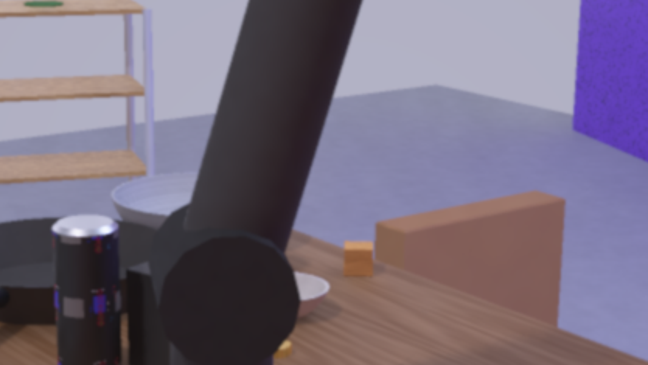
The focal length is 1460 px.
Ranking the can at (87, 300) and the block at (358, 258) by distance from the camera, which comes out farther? The block.
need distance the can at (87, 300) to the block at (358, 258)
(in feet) About 1.3 ft.
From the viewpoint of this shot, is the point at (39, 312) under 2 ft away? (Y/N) N.
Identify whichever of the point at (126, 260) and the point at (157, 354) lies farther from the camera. The point at (126, 260).
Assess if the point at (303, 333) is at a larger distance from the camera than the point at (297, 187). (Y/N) Y.
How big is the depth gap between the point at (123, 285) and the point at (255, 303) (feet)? About 1.1 ft.
